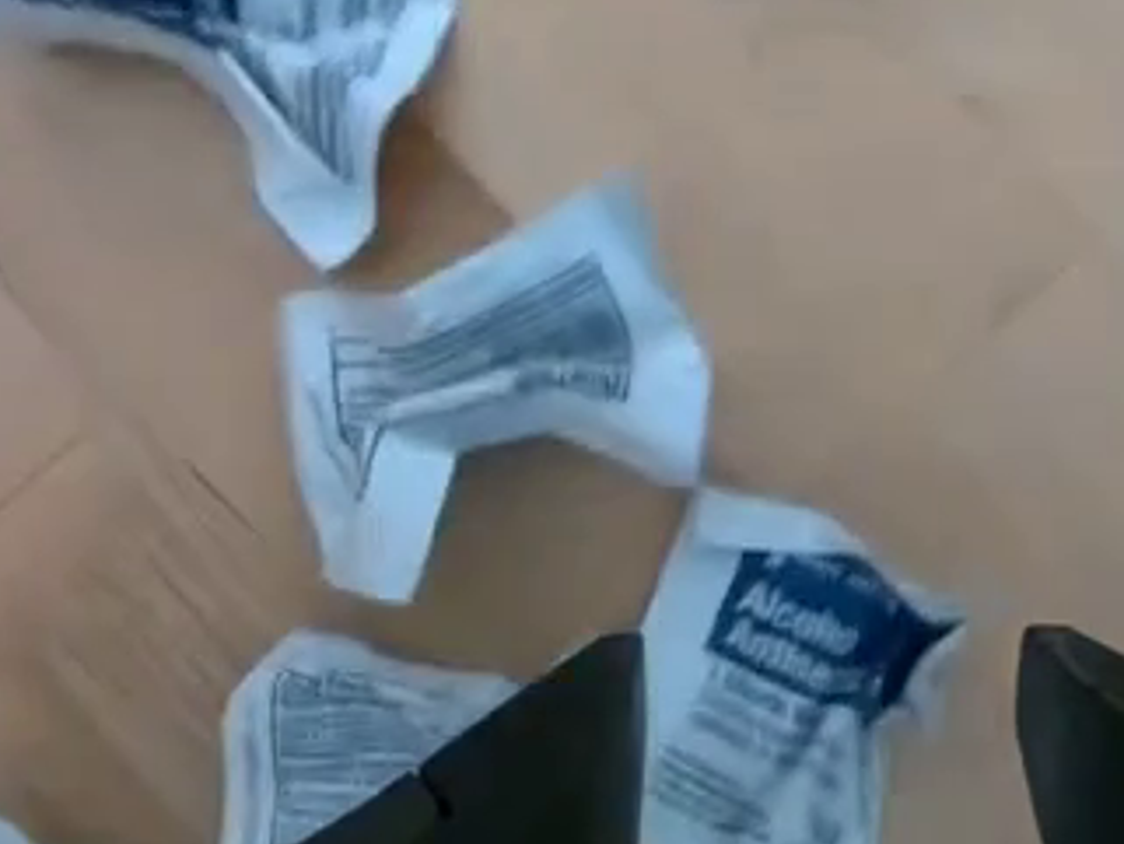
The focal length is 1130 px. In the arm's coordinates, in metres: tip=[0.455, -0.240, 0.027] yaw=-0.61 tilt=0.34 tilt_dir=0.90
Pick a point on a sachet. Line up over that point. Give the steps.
Sachet: at (779, 695)
Going straight down, the gripper lands at: (817, 647)
Offset right in the picture ≈ -0.005 m
Offset up in the picture ≈ -0.006 m
Picture right, in the arm's axes = (cos(yaw), sin(yaw)) = (cos(-0.61), sin(-0.61)) = (0.820, -0.573)
Picture up, in the arm's axes = (-sin(yaw), cos(yaw)) = (0.573, 0.820)
Move = offset right · picture right + offset up · picture up = -0.005 · (0.820, -0.573) + (-0.006) · (0.573, 0.820) = (-0.008, -0.002) m
New position = tip + move = (0.455, -0.240) + (-0.008, -0.002) = (0.447, -0.242) m
Length of the move = √((-0.008)² + (-0.002)²) = 0.008 m
Lined up already (within 0.02 m)? 0.008 < 0.02, so yes
